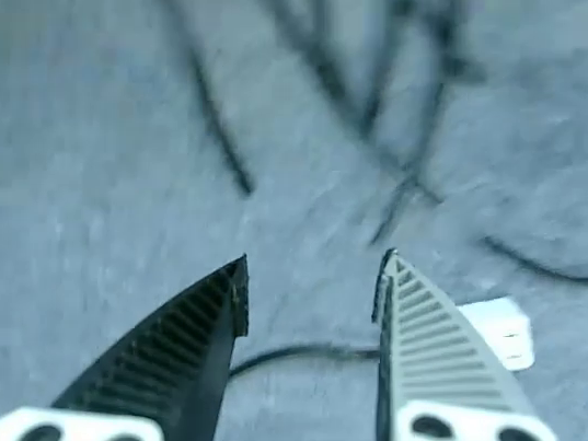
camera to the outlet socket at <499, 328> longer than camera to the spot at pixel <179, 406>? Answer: yep
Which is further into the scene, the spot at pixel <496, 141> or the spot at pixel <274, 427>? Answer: spot at pixel <274, 427>
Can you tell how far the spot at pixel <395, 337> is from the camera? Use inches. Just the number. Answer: 3.8
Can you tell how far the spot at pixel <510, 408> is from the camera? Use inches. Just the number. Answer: 3.2
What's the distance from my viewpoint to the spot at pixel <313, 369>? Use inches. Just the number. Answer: 10.1
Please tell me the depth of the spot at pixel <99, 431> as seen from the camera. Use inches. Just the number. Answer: 2.9
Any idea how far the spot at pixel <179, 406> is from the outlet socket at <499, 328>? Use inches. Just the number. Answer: 7.2
